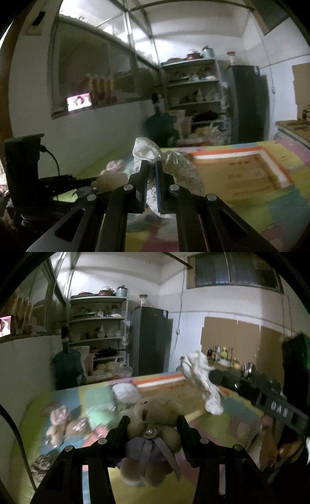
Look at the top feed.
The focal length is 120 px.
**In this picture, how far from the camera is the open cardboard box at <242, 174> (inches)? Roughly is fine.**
10 in from the camera.

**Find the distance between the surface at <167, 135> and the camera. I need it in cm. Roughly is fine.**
I'd say 111 cm.

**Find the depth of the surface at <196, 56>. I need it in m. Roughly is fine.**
The depth is 1.67 m.

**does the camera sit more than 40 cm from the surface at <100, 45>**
yes

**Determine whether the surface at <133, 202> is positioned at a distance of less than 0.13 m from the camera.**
yes

